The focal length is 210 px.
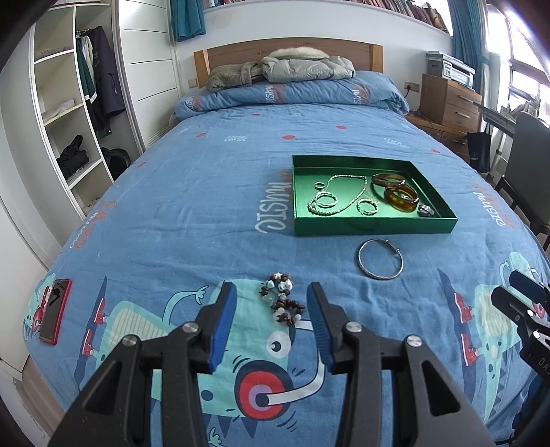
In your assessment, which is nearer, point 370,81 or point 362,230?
point 362,230

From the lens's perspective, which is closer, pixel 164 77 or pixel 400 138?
pixel 400 138

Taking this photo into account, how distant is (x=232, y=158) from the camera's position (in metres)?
0.55

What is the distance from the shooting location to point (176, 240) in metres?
0.34

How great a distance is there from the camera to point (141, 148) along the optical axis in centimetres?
119.3

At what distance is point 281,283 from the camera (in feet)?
0.84

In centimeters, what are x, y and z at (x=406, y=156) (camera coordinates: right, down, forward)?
(41.6, -23.2, 52.6)

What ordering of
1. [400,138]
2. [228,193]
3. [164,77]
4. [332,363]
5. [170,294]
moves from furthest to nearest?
[164,77] > [400,138] > [228,193] > [170,294] > [332,363]

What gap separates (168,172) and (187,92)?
1.58 metres

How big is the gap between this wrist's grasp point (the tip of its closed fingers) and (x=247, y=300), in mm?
134

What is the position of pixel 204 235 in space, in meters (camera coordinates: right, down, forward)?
(-0.112, 0.005, 0.338)

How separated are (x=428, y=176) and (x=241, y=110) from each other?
1.02 meters

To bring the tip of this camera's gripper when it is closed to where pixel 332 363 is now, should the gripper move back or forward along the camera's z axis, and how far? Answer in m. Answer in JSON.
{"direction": "back", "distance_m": 0.065}

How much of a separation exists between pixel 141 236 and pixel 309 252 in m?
0.32

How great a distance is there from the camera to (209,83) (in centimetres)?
103.3

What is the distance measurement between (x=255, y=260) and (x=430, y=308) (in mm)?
254

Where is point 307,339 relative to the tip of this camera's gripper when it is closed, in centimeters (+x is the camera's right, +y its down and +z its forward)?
(3.9, 8.6, 8.2)

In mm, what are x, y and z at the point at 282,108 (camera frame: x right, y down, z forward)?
(57, -666, 1007)

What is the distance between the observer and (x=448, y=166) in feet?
1.60

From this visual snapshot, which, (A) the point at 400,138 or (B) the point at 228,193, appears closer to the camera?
(B) the point at 228,193

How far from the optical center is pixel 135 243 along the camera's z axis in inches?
13.52

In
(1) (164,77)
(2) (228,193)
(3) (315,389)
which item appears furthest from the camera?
(1) (164,77)

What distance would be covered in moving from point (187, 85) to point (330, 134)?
164.2cm

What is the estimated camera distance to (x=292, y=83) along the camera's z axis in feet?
3.47

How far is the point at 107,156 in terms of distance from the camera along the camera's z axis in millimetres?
1015

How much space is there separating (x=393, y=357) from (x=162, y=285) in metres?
0.30

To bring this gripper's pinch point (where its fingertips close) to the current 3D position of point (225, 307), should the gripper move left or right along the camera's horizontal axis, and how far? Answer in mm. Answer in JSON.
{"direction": "left", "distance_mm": 22}
